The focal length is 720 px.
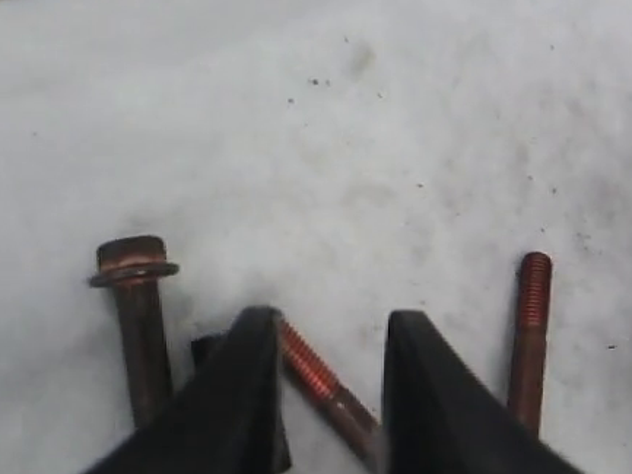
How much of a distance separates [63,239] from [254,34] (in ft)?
0.28

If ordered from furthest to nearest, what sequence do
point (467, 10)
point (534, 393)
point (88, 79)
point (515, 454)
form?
point (467, 10) > point (534, 393) > point (88, 79) > point (515, 454)

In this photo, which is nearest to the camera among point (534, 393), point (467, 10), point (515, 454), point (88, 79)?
point (515, 454)

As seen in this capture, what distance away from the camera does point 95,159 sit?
0.606ft

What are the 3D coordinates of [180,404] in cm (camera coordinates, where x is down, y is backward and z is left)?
(1.9, -8.7, 1.6)

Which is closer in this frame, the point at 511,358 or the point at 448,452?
the point at 448,452

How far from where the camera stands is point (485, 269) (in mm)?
235

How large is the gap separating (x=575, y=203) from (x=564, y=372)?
0.06m

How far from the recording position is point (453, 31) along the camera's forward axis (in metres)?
0.26

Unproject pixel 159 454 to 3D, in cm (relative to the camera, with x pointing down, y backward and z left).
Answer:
(2.2, -7.6, 1.6)

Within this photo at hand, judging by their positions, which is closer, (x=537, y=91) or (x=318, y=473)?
(x=318, y=473)

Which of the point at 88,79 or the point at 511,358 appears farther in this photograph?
the point at 511,358

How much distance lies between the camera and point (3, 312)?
167 mm

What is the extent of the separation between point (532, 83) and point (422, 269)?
0.318 ft

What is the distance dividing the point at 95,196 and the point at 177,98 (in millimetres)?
37

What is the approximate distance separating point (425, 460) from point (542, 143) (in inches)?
7.75

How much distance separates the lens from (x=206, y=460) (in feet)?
0.25

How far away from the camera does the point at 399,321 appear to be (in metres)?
0.11

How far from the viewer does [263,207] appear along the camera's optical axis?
0.667 feet

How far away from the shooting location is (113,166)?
186 mm

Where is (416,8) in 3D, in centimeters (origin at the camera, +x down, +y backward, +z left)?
(-8.3, -25.3, -3.6)

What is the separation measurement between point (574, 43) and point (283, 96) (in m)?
0.14

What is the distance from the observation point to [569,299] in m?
0.25
